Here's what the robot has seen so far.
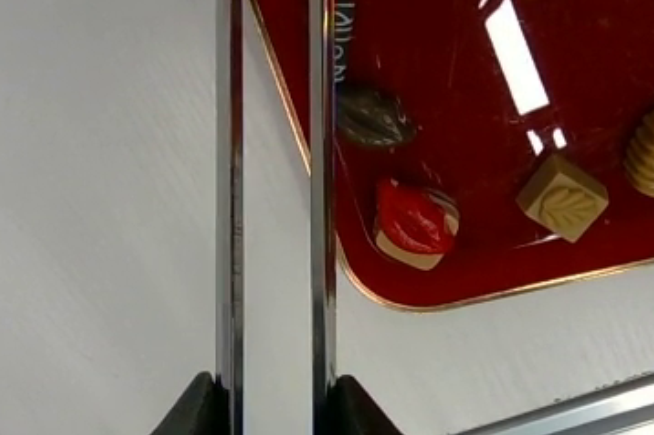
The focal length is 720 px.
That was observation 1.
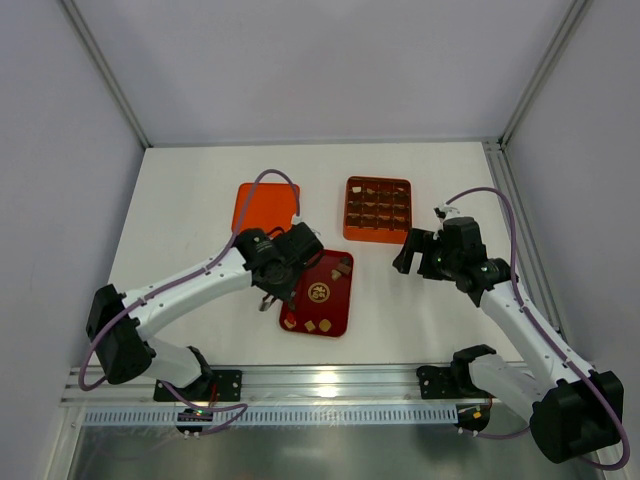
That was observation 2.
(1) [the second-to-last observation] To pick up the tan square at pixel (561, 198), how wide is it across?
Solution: 2.5 cm
